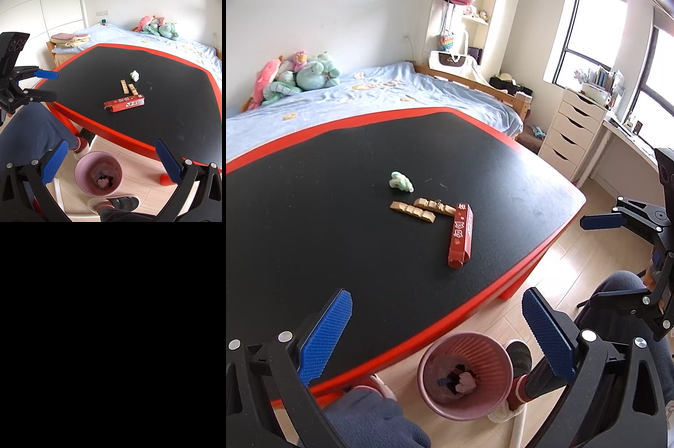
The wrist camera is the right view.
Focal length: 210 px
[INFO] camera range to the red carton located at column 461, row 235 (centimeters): 24.0
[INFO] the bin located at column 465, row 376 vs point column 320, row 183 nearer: point column 320, row 183
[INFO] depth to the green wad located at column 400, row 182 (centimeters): 28.2
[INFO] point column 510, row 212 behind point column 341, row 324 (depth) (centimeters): 22.1
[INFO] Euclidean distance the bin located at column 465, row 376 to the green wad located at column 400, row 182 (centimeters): 51.5
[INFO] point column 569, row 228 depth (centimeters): 109.1
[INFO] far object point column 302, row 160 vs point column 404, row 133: point column 404, row 133
